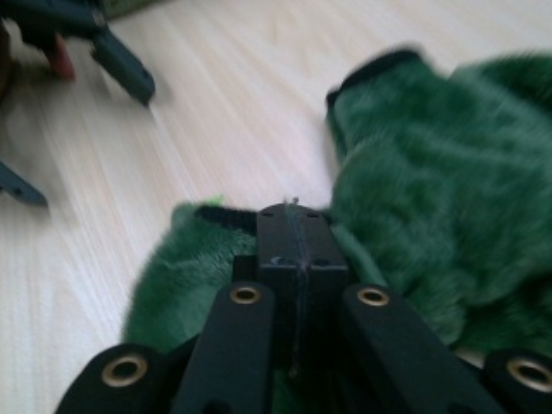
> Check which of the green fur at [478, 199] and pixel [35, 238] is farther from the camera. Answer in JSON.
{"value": "pixel [35, 238]"}
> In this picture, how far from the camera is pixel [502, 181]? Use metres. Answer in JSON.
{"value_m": 0.123}
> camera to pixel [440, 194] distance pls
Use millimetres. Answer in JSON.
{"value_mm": 125}
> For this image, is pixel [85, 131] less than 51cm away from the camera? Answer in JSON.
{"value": true}
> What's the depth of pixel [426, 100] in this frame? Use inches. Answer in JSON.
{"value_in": 6.2}
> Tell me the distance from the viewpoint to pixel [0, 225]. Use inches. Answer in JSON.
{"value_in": 7.3}
